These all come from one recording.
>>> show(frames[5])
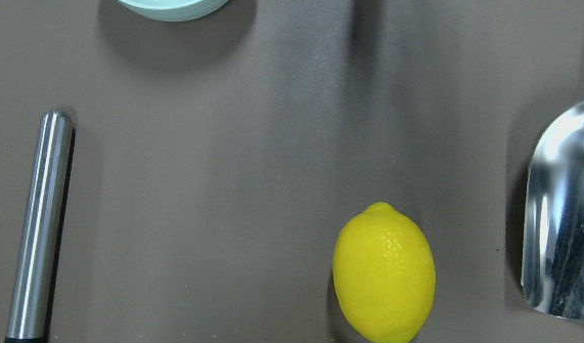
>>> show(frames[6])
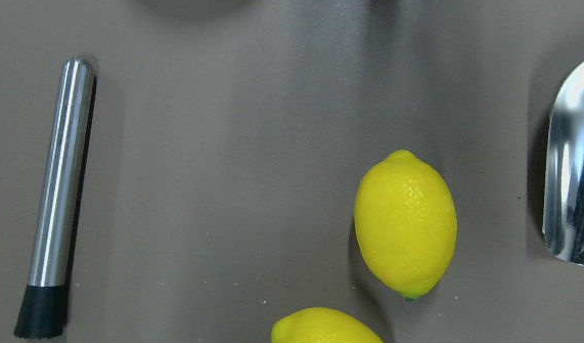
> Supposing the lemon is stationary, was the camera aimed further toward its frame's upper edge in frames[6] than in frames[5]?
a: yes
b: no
b: no
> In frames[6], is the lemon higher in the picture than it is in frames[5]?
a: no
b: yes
b: yes
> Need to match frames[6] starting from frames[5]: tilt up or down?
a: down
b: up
a: down
